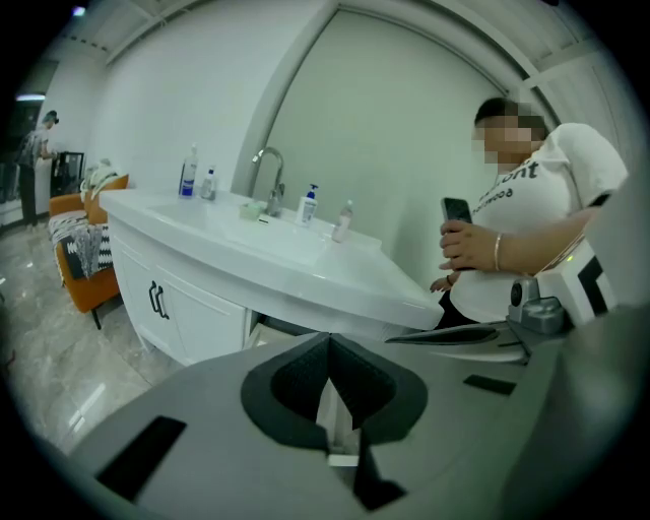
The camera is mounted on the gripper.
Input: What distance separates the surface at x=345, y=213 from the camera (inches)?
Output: 22.9 in
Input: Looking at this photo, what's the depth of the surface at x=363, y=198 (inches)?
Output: 31.4 in
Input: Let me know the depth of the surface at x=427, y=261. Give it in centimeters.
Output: 90.6 cm
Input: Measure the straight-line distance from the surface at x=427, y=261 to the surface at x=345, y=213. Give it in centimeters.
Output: 69.7 cm
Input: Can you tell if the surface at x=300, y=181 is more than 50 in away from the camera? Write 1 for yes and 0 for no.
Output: 0
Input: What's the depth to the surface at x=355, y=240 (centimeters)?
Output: 66.6 cm
